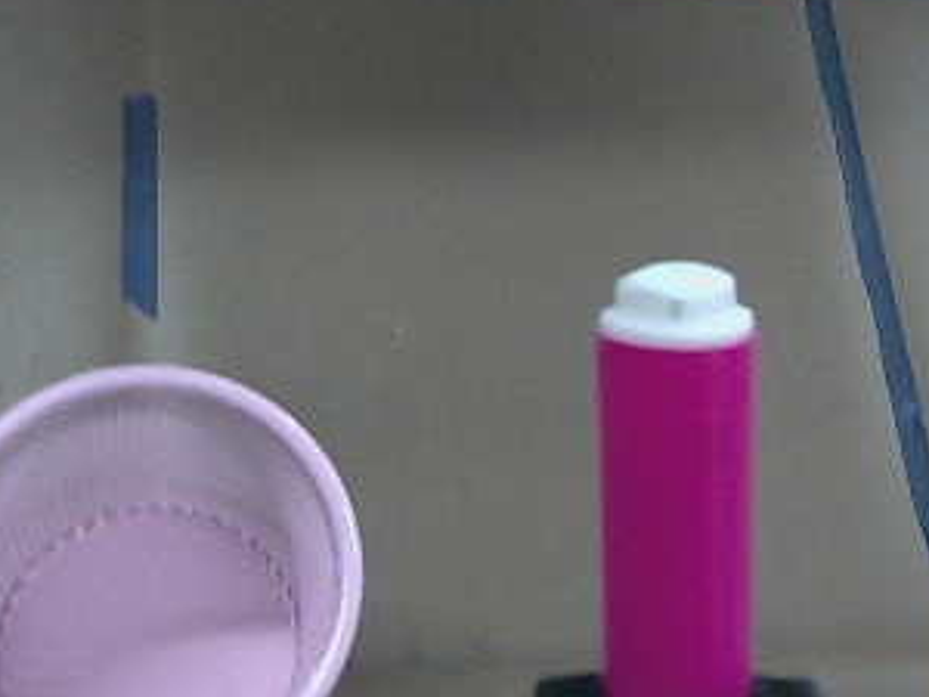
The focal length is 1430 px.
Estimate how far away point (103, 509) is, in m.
0.379
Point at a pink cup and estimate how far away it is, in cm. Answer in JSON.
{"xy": [140, 556], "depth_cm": 38.7}
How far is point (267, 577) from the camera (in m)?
0.391
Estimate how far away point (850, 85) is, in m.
0.518
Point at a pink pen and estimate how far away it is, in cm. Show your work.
Pixel: (676, 339)
Endpoints: (605, 630), (750, 630)
Apparent span = 750 - 605 = 145 px
Physical span ≈ 1.5 cm
Depth = focal length · physical span / apparent span = 1430 · 1.5 / 145 = 14.8 cm
